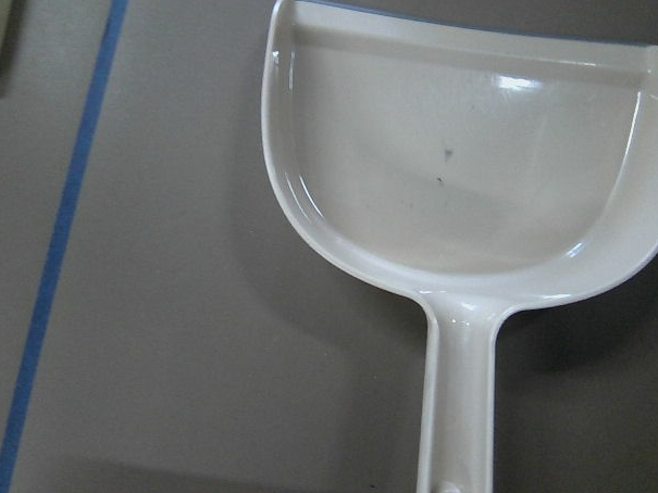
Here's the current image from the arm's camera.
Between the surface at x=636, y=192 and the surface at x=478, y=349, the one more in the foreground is the surface at x=478, y=349.
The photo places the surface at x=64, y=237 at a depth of 29.6 cm.
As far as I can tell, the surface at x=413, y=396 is 28.8 cm from the camera.
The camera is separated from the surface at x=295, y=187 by 28.9 cm.
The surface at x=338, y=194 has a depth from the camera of 29.5 cm.
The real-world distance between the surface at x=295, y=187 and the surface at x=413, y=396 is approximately 13.7 cm.
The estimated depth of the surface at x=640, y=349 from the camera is 28.9 cm.
